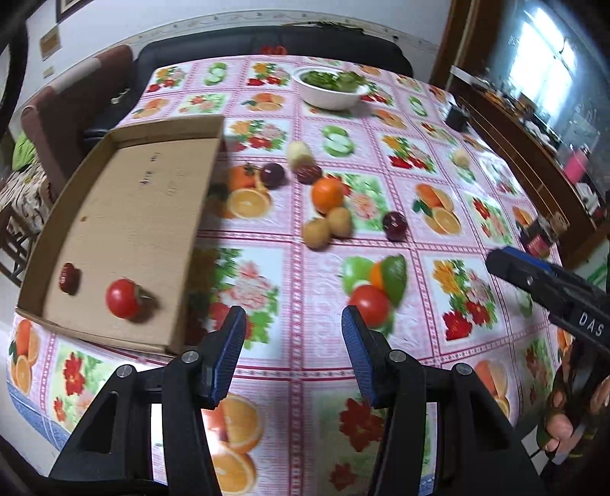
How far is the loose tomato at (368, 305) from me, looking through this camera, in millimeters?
164 mm.
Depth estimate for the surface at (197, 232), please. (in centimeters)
21.6 cm.
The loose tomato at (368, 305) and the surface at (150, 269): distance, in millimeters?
188 mm.
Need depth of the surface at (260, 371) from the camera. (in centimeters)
15.5 cm.
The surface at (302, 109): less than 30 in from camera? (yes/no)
Yes.
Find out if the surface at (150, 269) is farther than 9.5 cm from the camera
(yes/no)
Yes.
